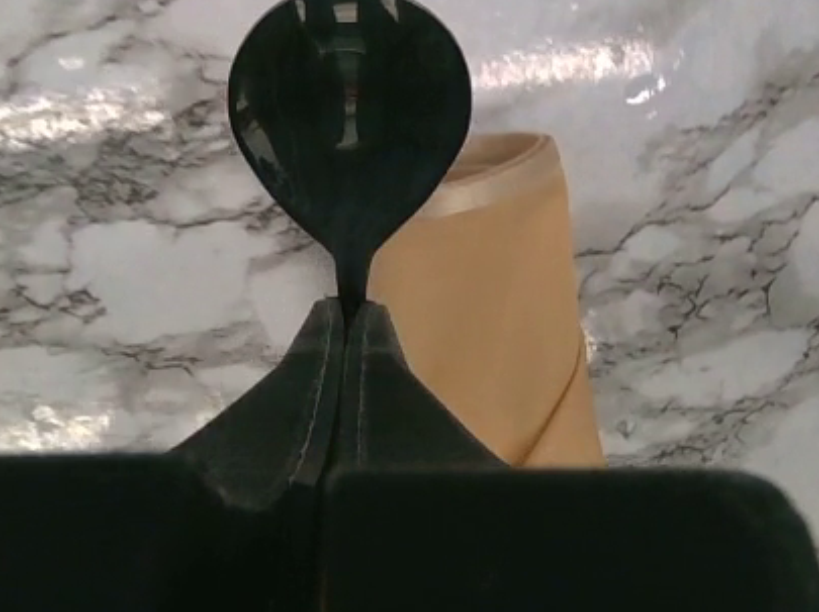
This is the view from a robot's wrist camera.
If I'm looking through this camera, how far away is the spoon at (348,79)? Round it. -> roughly 13 cm
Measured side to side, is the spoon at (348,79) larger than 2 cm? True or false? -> true
